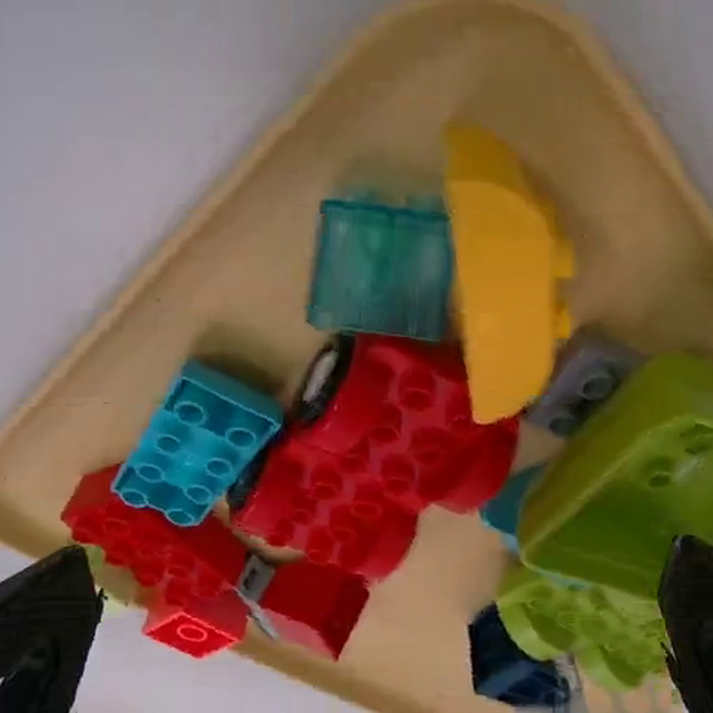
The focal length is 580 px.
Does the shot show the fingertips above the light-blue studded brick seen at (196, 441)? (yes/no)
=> No.
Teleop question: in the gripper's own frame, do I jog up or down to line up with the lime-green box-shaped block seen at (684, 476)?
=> In the end effector's frame, pointing straight at the lime-green box-shaped block seen at (684, 476) requires the gripper to move down.
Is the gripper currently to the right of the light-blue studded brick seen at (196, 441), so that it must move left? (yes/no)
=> Yes.
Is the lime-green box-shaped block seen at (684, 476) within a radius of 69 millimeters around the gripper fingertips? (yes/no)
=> No.
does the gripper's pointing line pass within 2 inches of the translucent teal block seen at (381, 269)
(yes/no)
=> Yes.
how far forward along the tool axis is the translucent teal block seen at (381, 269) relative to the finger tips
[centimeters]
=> The translucent teal block seen at (381, 269) is 6.3 centimeters ahead.
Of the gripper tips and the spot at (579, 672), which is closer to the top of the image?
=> The gripper tips are nearer the top of the image than the spot at (579, 672).
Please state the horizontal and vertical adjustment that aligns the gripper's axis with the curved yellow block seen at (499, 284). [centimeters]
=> To center the curved yellow block seen at (499, 284) on the tool axis, the gripper moves 2.6 centimeters to the right and 3.3 centimeters up.
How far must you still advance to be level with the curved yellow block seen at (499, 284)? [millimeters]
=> Approximately 50 millimeters.
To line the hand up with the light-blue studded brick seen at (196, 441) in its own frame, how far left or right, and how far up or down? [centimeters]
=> To line the gripper up with the light-blue studded brick seen at (196, 441) in its own frame, it should move 5.6 centimeters to the left and 2.8 centimeters down.
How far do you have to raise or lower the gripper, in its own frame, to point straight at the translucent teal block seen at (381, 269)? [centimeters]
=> In gripper coordinates, the vertical correction needed to align with the translucent teal block seen at (381, 269) is 3.2 centimeters up.
